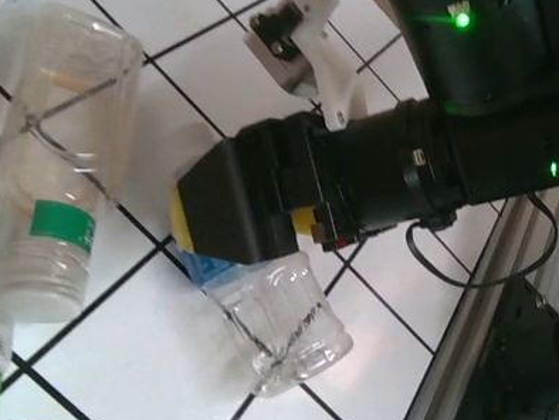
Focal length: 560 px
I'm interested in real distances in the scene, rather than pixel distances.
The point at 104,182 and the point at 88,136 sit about 3.1 cm from each other.
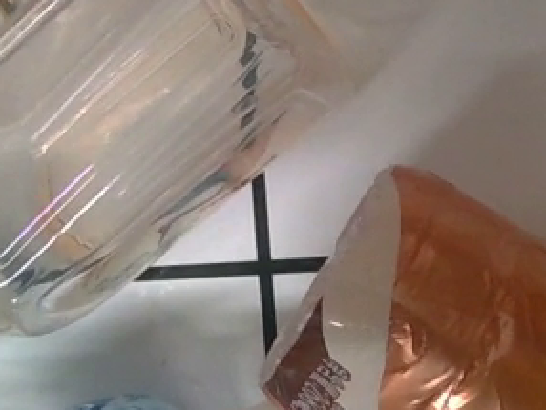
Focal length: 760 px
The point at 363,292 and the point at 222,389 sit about 9.1 cm from each other.
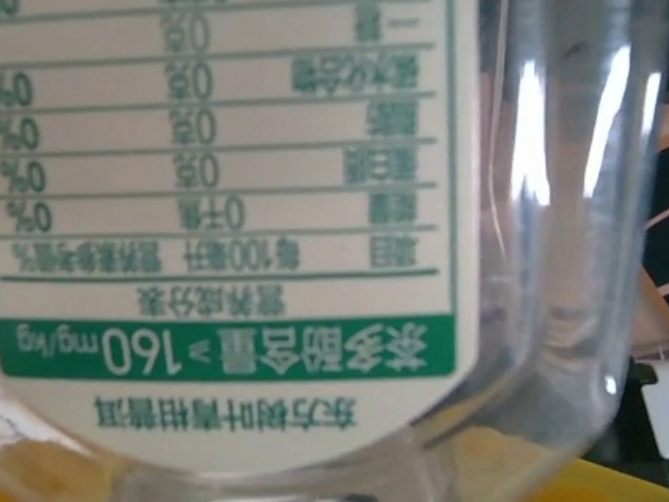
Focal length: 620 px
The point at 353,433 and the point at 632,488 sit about 3.4 cm from each other.
